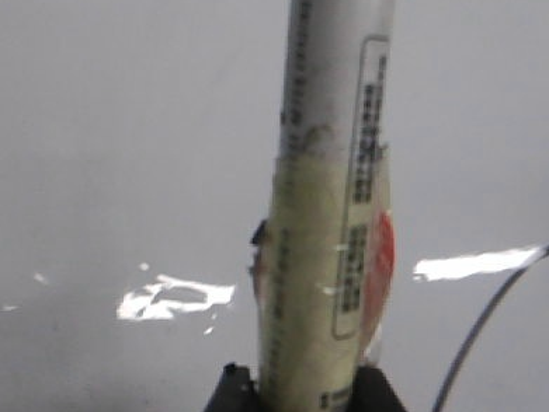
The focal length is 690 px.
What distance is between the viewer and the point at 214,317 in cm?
20.7

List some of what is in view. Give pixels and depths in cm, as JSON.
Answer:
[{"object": "white marker", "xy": [326, 237], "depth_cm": 8.7}]

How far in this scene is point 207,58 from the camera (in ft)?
0.707

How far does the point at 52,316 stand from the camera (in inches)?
7.42

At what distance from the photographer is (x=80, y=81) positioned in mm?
198

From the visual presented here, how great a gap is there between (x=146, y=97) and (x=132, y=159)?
0.019 m

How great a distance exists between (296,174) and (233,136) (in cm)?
13.1

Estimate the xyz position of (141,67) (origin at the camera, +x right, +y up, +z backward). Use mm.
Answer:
(-39, 40, -206)

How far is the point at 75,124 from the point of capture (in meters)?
0.196

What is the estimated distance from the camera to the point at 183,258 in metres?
0.205

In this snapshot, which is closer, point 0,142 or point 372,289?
point 372,289

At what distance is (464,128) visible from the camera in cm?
25.8

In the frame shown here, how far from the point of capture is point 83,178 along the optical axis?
0.641 feet

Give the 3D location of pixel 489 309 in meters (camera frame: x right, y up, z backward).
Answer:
(0.080, -0.039, -0.256)

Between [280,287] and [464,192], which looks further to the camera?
[464,192]

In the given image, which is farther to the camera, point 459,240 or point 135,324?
point 459,240

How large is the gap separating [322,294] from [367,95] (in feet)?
0.085

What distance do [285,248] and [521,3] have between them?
23.0 cm
